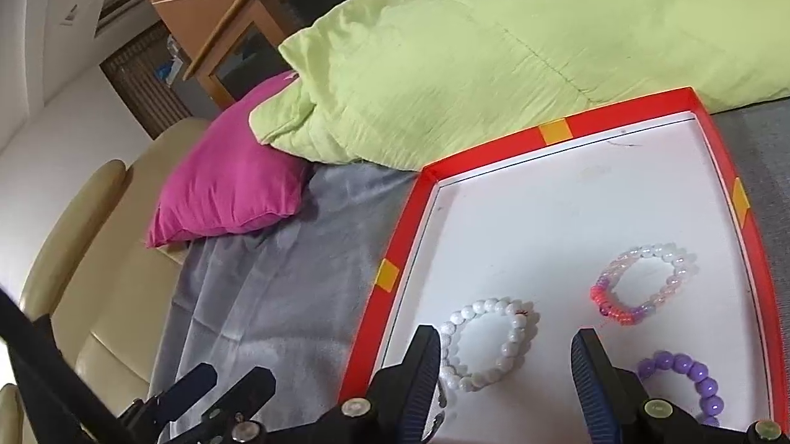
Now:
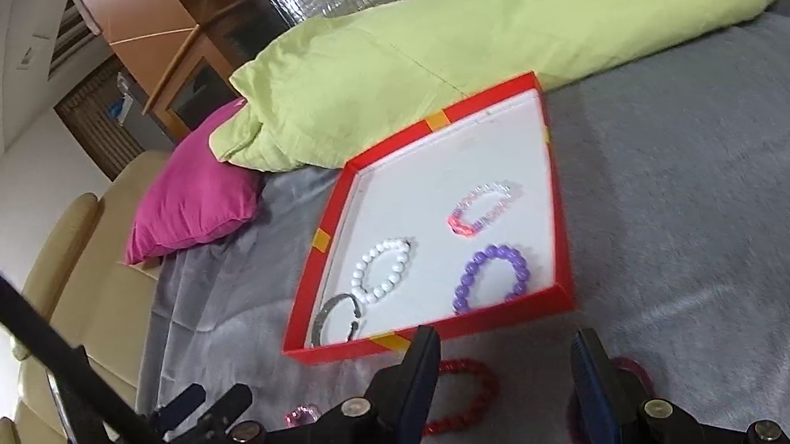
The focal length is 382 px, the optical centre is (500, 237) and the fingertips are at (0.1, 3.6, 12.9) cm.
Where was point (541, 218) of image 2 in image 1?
[731, 315]
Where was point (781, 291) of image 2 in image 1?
out of view
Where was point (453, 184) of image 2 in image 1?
[582, 229]
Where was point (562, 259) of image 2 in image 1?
[780, 395]
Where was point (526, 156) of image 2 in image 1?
[696, 212]
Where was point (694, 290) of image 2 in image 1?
out of view
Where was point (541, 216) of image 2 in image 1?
[729, 311]
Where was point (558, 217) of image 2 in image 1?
[768, 326]
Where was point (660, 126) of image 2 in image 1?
out of view
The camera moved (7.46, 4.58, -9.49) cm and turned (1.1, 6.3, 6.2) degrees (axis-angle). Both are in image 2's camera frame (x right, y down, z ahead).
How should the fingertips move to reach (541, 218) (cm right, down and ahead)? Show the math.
In image 1: (731, 315)
Lens distortion: too large to triangulate
Estimated depth ~ 27.5 cm
Right of the camera = (x - centre x) * depth / focal length = (541 - 500) * 27.5 / 382 = 3.0 cm
Down from the camera = (y - centre y) * depth / focal length = (218 - 237) * 27.5 / 382 = -1.4 cm
Offset = (right, down, depth) - fingertips = (3.0, -1.4, 27.5) - (0.1, 3.6, 12.9) = (2.9, -5.0, 14.6) cm
Between the fingers? no
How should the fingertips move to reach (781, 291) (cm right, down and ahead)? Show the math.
In image 1: out of view, so can't triangulate
Estimated depth ~ 16.5 cm
Right of the camera ~ 15.2 cm
Down from the camera ~ 2.9 cm
Offset = (right, down, depth) - fingertips = (15.2, 2.9, 16.5) - (0.1, 3.6, 12.9) = (15.1, -0.7, 3.6) cm
Between the fingers? no
